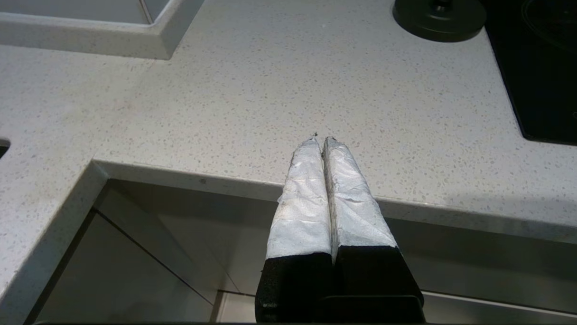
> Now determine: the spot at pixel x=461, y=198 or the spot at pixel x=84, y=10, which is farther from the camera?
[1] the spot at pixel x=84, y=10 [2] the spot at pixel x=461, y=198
1
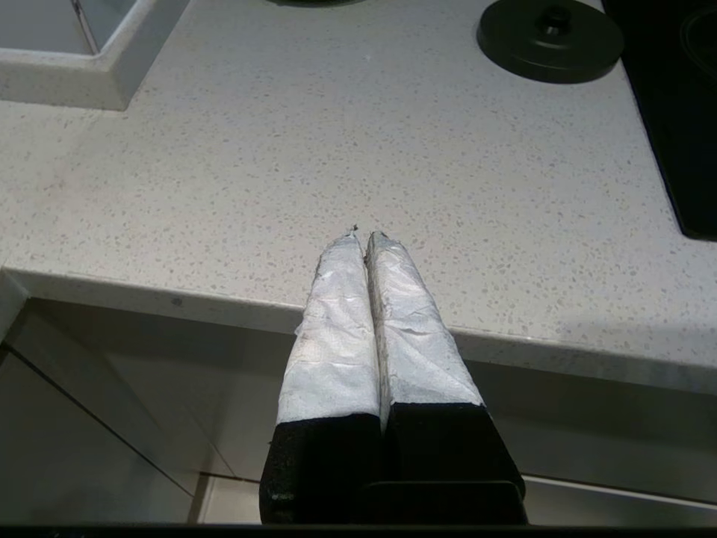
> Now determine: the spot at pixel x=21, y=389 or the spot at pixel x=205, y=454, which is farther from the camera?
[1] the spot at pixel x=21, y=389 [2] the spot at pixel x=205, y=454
2
